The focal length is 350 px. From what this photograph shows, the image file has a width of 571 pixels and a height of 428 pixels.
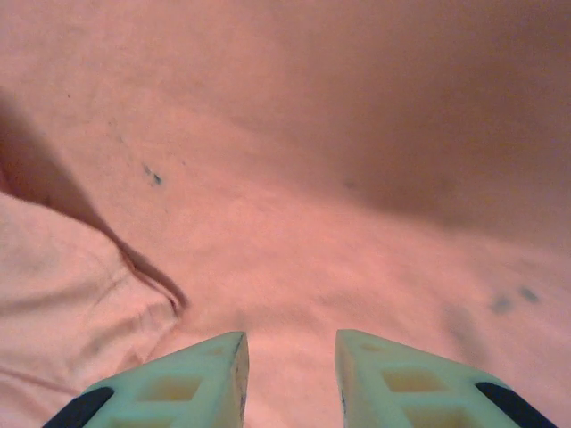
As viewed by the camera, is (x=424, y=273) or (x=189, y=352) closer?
(x=189, y=352)

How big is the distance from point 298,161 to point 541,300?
103 millimetres

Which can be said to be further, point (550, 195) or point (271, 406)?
point (271, 406)

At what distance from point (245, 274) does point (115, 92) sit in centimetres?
9.9

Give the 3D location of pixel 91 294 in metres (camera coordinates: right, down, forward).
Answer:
(-0.102, 0.042, 0.179)

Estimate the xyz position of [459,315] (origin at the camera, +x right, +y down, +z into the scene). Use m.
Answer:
(0.066, 0.039, 0.133)

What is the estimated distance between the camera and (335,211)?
0.138m

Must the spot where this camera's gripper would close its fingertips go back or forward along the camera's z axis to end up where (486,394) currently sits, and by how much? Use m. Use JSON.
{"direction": "back", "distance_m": 0.034}

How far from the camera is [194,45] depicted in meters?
0.140

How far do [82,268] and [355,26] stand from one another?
6.68 inches

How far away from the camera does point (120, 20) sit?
0.146m

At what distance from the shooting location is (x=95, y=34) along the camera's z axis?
5.91 inches

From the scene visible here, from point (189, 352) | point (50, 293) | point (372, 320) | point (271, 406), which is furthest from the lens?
point (50, 293)

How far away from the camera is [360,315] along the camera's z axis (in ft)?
0.470

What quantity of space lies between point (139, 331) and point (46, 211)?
0.254 ft

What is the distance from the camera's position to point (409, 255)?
0.134 m

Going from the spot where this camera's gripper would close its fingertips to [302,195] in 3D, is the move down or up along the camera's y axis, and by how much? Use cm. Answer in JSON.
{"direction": "up", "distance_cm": 4.3}

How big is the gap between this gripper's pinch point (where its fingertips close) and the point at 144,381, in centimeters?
4.0

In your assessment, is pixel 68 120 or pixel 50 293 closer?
pixel 68 120

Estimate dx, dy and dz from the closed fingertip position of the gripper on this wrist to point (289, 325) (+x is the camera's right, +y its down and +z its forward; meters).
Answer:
(-0.001, 0.014, 0.060)

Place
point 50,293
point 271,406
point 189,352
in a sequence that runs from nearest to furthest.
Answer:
point 189,352
point 271,406
point 50,293

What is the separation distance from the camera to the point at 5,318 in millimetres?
199

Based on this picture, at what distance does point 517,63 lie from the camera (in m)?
0.113

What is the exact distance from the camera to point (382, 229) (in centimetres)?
13.5

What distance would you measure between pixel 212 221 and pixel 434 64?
0.106m

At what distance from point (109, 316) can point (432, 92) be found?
0.181 meters

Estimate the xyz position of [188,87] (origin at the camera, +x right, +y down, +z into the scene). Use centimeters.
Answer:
(-4.1, -5.2, 14.4)
